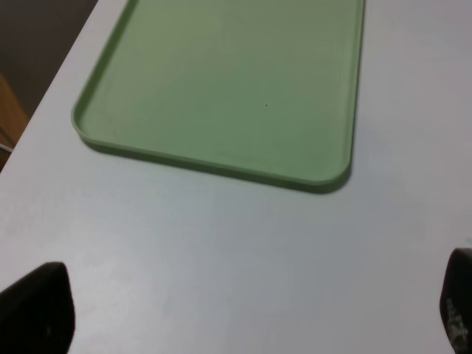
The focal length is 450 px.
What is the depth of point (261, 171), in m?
0.404
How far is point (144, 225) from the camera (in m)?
0.382
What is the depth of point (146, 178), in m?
0.406
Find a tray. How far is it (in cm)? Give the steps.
Location: (238, 88)
Opposite edges: (91, 74), (355, 97)
Size in pixels = sqrt((355 - 91)^2 + (97 - 74)^2) = 265 px
Real size ≈ 27.0 cm
Distance from the camera = focal length * real size / size in pixels = 450 * 27.0 / 265 = 45.8 cm
